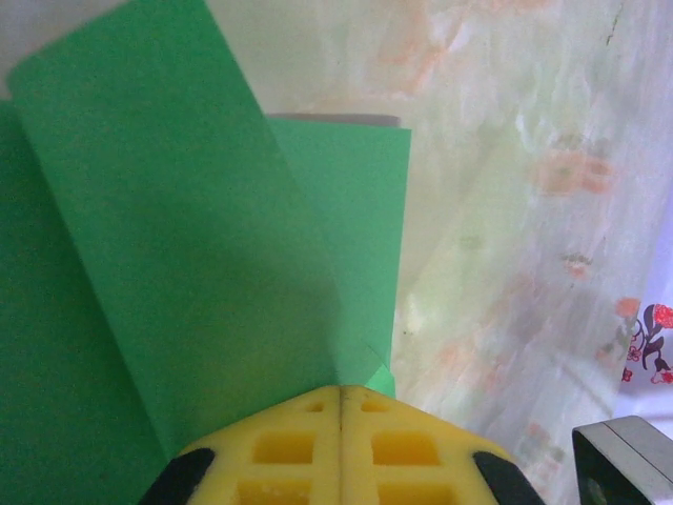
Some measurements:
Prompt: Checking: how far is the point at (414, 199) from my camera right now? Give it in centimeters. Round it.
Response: 10 centimeters.

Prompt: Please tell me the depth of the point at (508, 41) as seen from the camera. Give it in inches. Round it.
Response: 5 inches.

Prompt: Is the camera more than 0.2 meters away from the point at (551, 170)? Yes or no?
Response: No.

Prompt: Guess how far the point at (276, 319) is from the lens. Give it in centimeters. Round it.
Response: 8 centimeters.

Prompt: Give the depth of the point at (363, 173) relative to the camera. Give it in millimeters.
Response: 86 millimeters.

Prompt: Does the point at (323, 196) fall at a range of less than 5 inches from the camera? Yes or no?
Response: Yes.

